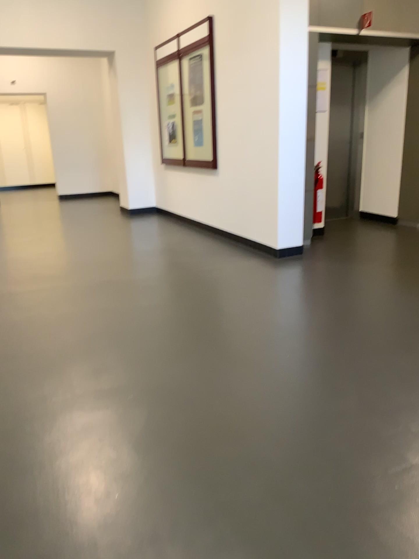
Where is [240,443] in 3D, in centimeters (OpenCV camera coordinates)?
(12, 67, 184)

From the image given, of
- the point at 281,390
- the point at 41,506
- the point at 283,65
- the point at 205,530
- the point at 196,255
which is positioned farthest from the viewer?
the point at 196,255

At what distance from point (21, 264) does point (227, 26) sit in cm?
316

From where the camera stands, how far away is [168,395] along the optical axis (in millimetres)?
2223

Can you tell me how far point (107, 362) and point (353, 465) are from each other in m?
1.41

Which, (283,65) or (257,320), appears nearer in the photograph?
(257,320)

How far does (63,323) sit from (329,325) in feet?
5.79

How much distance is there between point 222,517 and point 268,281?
2.53m

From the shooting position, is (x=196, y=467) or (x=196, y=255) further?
(x=196, y=255)

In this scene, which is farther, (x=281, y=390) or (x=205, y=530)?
(x=281, y=390)

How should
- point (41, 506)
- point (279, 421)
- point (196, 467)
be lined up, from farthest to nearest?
point (279, 421) > point (196, 467) > point (41, 506)

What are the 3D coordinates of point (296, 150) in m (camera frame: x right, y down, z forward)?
(0.84, -1.17, 4.43)

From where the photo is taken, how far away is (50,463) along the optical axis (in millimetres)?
1770

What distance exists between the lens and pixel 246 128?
15.4 feet

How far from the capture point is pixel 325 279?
3.87m

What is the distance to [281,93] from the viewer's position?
13.6 ft

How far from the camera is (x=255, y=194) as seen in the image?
15.5ft

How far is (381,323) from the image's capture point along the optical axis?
2959 millimetres

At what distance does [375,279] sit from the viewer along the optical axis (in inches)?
150

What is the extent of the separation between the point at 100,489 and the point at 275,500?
603mm

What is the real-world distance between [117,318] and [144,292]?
549 millimetres

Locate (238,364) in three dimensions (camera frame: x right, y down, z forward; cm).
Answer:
(16, 49, 250)

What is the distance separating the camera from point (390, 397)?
2117mm
